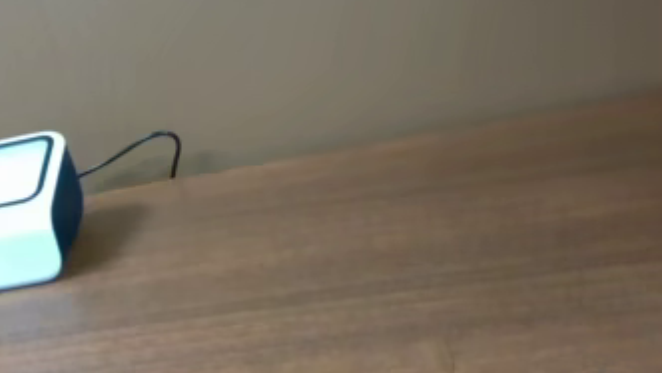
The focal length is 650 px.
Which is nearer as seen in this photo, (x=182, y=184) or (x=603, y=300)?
(x=603, y=300)

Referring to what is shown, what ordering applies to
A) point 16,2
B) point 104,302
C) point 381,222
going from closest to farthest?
point 104,302
point 381,222
point 16,2

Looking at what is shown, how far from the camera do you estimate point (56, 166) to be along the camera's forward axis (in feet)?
1.690

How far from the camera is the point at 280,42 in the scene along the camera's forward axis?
23.75 inches

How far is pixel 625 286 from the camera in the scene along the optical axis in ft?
1.298

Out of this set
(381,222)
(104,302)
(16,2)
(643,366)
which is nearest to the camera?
(643,366)

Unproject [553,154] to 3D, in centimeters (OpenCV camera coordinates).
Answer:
(18.0, -2.7, 55.4)

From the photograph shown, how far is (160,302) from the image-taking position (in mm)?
452

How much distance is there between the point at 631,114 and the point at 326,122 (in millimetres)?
271

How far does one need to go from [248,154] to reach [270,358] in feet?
0.998

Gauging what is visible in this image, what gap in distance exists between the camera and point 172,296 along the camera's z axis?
1.500ft

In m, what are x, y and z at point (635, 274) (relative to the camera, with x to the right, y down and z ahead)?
(0.177, 0.051, 0.404)

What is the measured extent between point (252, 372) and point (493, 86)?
0.387m

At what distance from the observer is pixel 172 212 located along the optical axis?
574 millimetres

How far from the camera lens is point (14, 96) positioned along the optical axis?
0.609 m

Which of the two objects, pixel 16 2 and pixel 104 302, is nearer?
pixel 104 302

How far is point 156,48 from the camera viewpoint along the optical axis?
59.8 centimetres

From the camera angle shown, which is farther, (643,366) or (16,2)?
(16,2)

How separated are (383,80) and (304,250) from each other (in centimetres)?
21.7

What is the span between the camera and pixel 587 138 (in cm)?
57.0

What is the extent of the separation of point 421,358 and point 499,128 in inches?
12.11

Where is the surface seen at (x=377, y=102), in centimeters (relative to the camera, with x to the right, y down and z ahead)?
(4.4, -8.2, 63.7)

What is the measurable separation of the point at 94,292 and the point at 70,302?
0.062 ft
